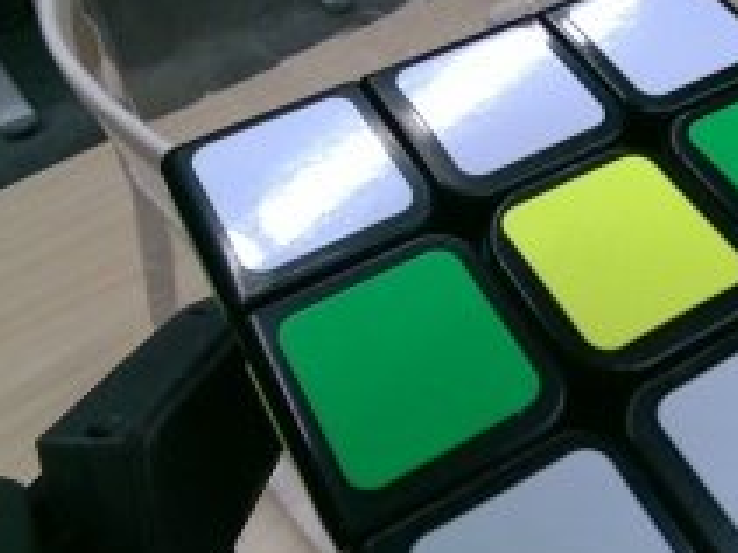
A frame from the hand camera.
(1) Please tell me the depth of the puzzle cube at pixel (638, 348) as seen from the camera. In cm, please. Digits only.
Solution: 6.1
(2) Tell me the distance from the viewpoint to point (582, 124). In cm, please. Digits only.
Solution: 7.5
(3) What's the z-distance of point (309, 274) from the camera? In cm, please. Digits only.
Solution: 7.0
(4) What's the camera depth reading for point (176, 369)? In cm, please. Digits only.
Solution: 7.8
